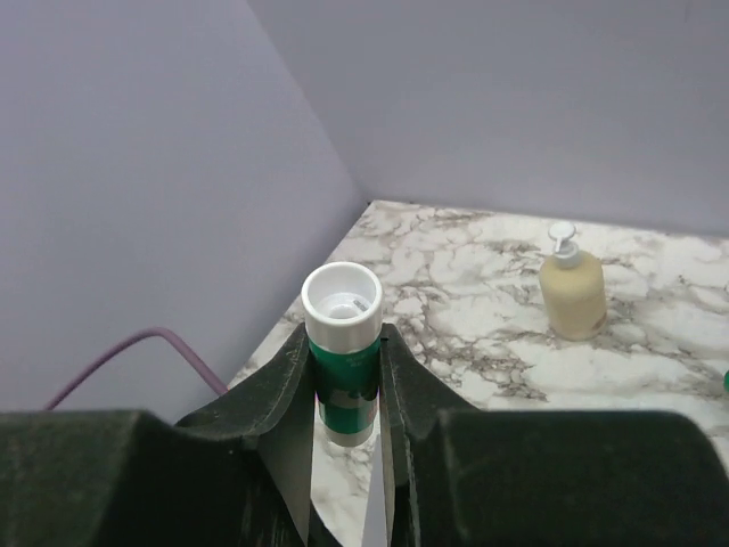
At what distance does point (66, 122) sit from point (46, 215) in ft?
0.45

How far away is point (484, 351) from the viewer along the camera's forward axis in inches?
26.85

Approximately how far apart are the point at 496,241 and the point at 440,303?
0.16m

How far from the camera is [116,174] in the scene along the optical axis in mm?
695

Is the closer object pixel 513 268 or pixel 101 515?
pixel 101 515

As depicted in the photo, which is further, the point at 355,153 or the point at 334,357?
the point at 355,153

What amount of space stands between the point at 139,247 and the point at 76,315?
14.0cm

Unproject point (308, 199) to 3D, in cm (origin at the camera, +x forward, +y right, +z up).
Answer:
(98.5, -13.1, 16.7)

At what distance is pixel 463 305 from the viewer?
2.482 ft

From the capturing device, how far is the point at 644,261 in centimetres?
66.5

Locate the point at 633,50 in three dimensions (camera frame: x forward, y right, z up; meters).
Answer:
(0.524, 0.316, 0.267)

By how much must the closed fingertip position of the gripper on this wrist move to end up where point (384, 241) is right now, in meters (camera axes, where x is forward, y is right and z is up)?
(0.811, 0.042, 0.094)

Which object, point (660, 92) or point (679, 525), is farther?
point (660, 92)

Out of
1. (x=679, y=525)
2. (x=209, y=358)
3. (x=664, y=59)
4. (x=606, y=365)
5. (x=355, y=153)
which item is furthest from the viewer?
(x=355, y=153)

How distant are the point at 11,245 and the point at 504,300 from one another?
729 millimetres

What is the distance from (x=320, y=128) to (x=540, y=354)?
65.0cm

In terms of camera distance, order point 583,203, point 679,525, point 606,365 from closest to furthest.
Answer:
1. point 679,525
2. point 606,365
3. point 583,203

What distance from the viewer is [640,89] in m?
0.55

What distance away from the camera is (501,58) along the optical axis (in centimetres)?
62.6

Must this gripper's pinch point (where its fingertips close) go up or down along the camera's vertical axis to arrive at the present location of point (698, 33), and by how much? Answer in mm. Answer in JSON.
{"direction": "up", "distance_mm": 281}

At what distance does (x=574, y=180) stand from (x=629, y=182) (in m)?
0.08

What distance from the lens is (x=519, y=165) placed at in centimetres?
75.6

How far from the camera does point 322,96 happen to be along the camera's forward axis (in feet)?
2.95

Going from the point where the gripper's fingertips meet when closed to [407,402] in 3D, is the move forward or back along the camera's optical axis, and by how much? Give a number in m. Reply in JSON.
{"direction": "back", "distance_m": 0.064}

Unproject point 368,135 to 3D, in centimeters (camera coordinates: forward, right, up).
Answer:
(91.5, 0.2, 28.8)

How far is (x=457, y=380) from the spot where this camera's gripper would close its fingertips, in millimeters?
556

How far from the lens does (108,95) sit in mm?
666
